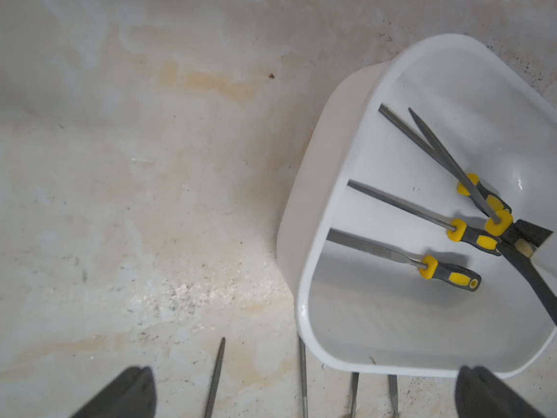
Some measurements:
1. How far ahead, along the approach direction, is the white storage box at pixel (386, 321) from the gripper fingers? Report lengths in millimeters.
I'd say 104 mm.
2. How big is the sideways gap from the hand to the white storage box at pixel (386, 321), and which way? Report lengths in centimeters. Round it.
Should be 7 cm to the right.
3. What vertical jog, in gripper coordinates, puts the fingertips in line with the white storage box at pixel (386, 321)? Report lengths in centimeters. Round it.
Move the gripper 10 cm down.
